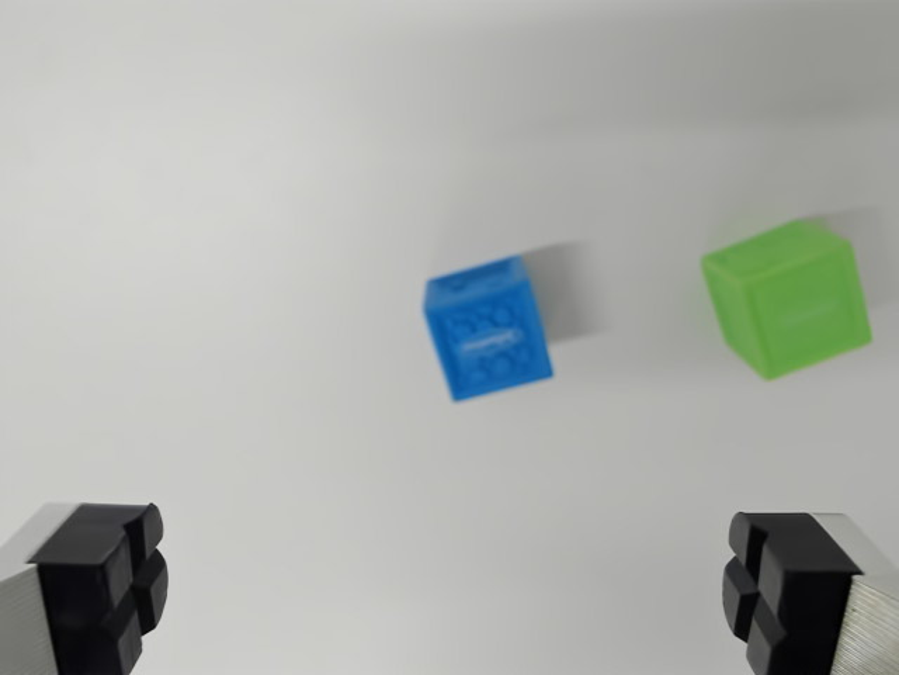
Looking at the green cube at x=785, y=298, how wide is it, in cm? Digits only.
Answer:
7.3
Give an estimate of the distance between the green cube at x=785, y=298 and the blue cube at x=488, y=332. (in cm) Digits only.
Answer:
14.2
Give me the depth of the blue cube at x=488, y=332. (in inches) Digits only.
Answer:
13.8
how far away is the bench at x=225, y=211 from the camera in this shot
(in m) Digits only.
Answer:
0.381
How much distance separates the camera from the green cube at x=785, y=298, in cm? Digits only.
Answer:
33.9
